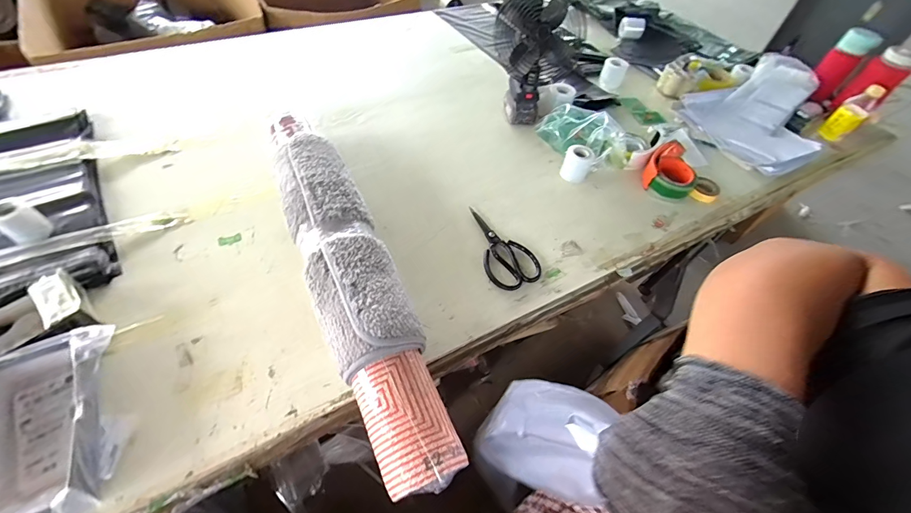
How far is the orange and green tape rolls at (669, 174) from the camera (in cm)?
90.9
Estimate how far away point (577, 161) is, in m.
0.88
